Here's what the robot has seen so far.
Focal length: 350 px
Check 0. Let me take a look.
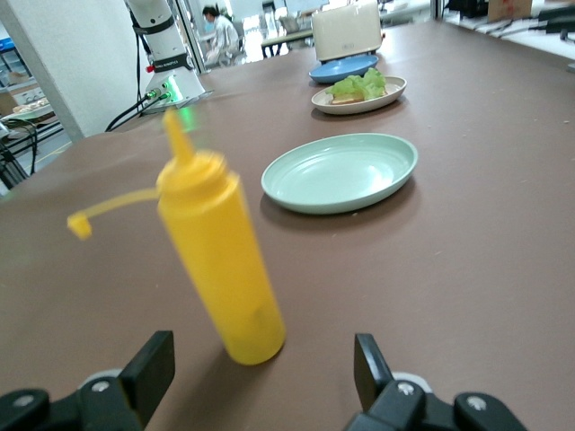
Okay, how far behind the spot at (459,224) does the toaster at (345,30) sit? Around 86.9 centimeters, I think.
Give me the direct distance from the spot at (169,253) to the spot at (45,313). Straight line: 13.6 centimeters.
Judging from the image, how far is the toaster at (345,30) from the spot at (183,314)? roughly 118.9 centimeters
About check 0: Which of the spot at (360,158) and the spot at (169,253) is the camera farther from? The spot at (360,158), I'd say.
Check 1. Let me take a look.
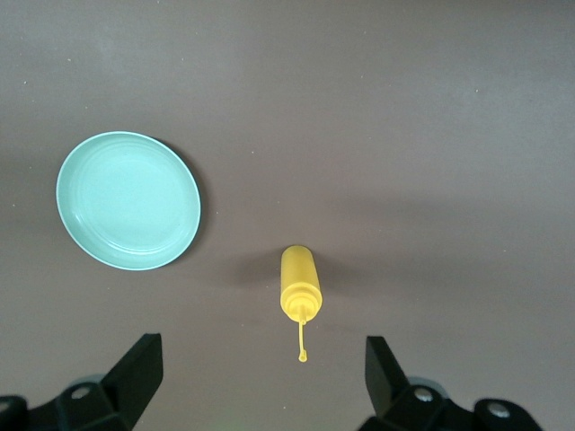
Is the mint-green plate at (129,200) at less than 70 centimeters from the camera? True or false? True.
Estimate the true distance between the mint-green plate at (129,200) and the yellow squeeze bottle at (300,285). It comes to 28.5 centimeters.
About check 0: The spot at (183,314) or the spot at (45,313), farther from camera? That's the spot at (45,313).
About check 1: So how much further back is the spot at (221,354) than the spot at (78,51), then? Depth difference is 12.4 centimeters.
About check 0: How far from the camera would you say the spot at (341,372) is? Maybe 22.9 centimeters.
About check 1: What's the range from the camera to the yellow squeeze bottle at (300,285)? 39.2 centimeters or so.
